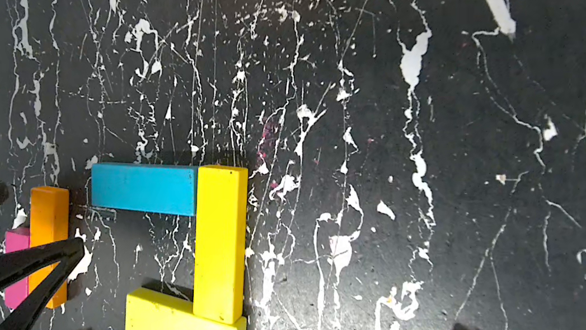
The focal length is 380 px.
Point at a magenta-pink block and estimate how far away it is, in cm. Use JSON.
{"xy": [12, 236], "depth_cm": 31.3}
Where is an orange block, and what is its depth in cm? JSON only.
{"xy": [50, 199], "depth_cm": 29.6}
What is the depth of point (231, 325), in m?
0.235
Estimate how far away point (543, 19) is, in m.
0.184
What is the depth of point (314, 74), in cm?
22.8
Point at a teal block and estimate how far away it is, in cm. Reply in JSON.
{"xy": [139, 187], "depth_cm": 26.1}
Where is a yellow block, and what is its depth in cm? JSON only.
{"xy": [165, 325], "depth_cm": 25.4}
